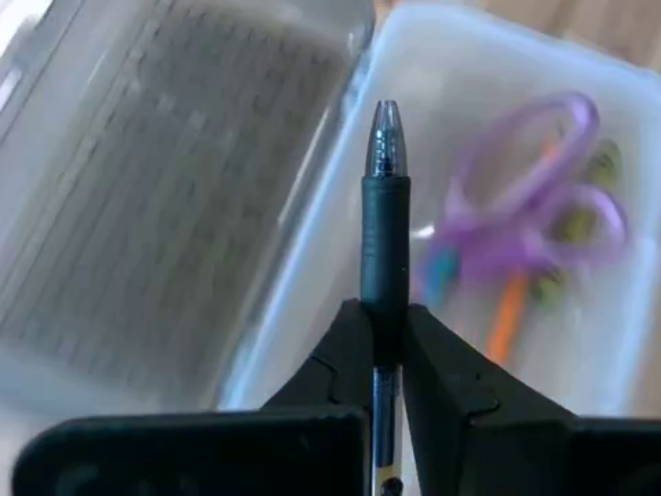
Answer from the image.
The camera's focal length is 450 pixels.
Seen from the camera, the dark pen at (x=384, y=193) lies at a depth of 93 millimetres.
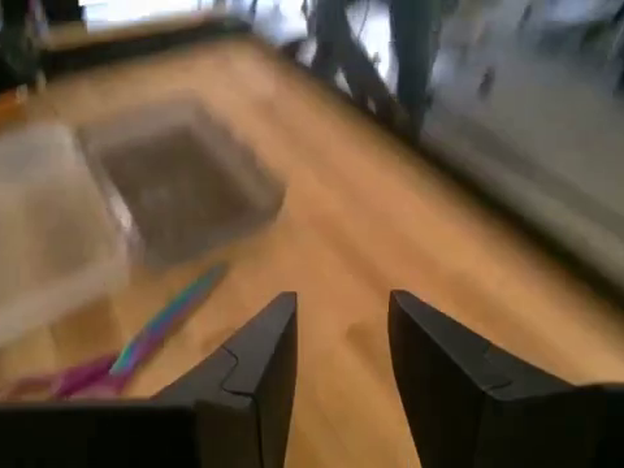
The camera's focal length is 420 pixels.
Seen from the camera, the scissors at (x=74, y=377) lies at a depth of 263 millimetres.
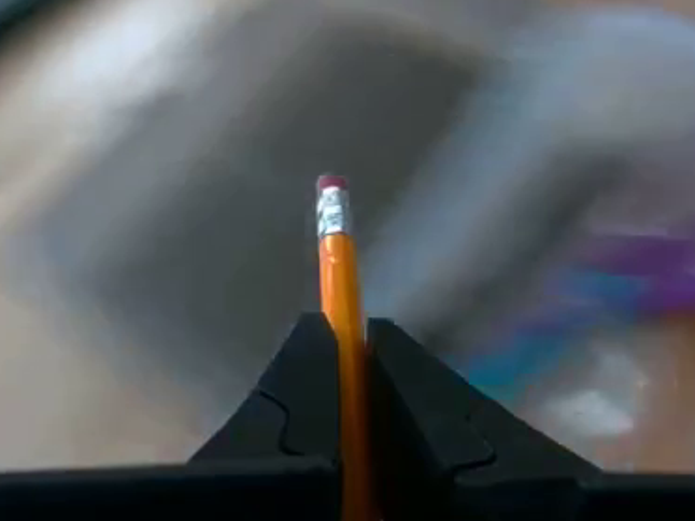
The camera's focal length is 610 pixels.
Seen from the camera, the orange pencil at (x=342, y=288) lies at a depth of 105 millimetres.
